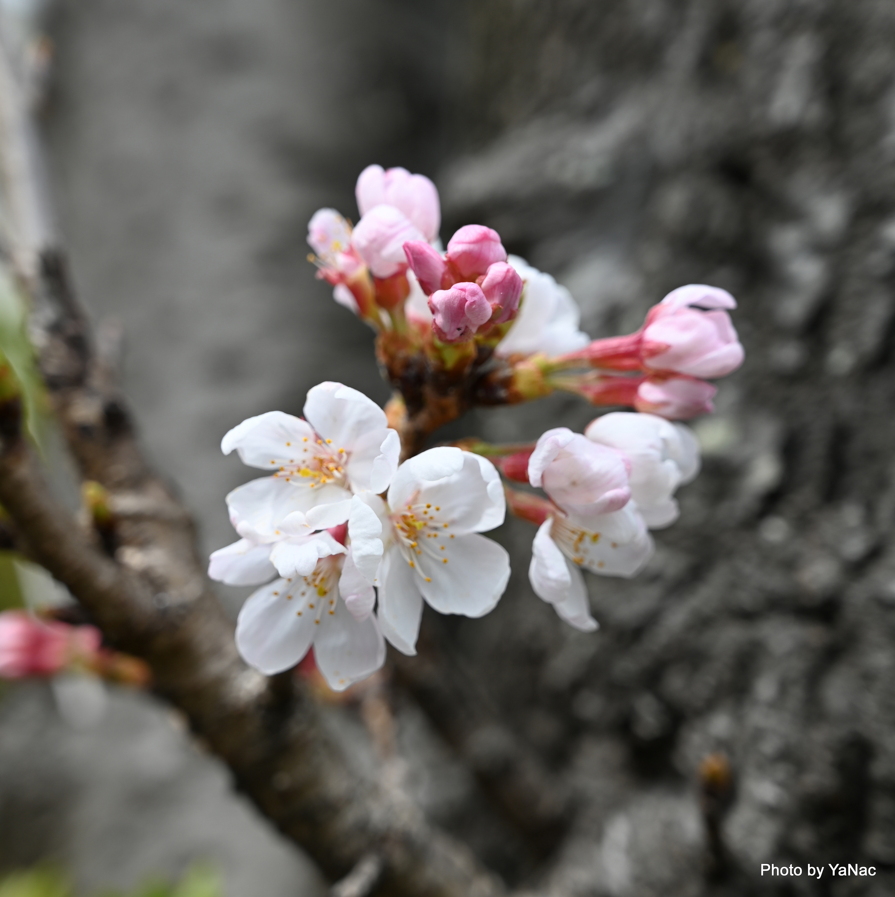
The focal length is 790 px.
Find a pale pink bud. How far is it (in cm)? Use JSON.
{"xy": [579, 474], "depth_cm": 11.5}
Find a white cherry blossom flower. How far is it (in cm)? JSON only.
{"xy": [433, 541], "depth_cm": 12.3}
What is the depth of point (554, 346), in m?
0.14
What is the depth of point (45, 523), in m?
0.14
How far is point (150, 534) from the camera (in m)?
0.17
